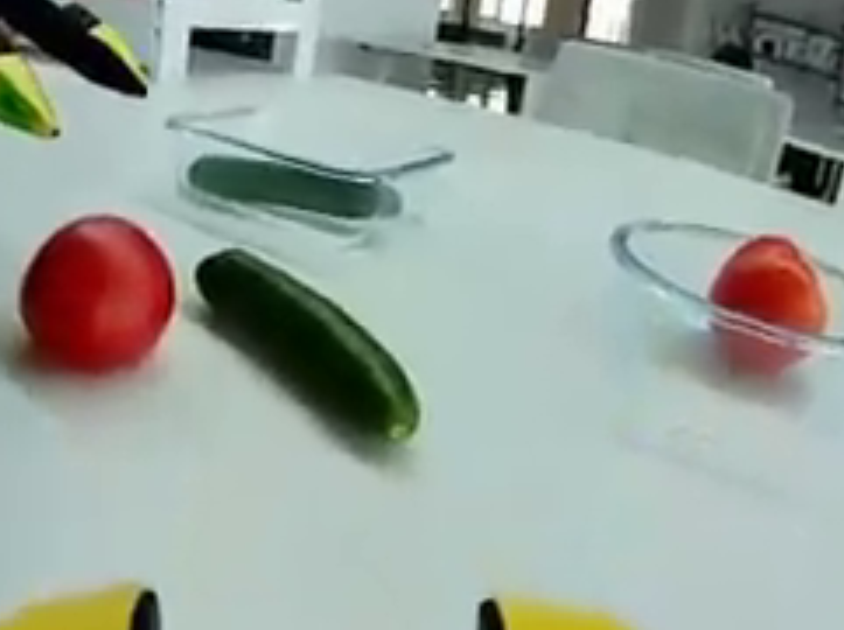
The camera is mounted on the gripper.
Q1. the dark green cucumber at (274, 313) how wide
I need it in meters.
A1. 0.041

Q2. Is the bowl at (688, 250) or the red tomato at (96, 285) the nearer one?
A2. red tomato

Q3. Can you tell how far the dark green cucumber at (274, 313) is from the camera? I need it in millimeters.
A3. 340

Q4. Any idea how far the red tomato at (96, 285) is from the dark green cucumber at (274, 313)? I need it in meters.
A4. 0.084

